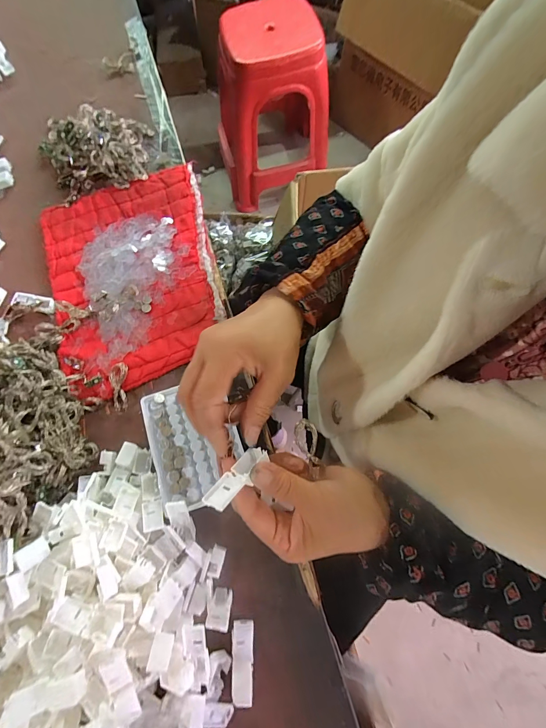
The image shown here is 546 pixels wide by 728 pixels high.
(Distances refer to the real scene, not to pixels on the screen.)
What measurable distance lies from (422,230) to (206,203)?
1.371 metres

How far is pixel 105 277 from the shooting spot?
418mm

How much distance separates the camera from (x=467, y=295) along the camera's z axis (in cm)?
18.0

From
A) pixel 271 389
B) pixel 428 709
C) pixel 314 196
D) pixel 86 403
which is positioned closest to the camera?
pixel 271 389

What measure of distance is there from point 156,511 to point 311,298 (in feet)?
0.846

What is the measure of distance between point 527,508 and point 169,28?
2.169 metres

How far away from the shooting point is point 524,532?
0.207 m

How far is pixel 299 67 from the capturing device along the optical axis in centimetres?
96.9

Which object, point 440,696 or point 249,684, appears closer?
point 249,684

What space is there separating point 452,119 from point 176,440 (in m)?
0.341

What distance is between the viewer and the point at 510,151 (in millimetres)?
158

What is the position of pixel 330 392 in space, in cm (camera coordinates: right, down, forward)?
(5.9, 3.0, 35.3)

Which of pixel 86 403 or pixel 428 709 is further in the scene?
pixel 428 709

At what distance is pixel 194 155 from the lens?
4.649 feet

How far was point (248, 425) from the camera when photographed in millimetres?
251

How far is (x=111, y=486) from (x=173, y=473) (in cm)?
7.4

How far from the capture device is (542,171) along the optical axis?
0.152m

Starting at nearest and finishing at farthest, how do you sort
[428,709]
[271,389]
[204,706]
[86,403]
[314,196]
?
1. [271,389]
2. [204,706]
3. [86,403]
4. [314,196]
5. [428,709]

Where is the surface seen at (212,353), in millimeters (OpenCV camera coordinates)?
(-45, -8, 231)

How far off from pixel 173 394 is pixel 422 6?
62.04 inches

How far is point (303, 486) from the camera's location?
0.780 ft

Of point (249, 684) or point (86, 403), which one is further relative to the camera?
point (86, 403)

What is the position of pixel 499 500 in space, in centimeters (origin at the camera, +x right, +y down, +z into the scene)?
(14.3, 8.6, 21.7)
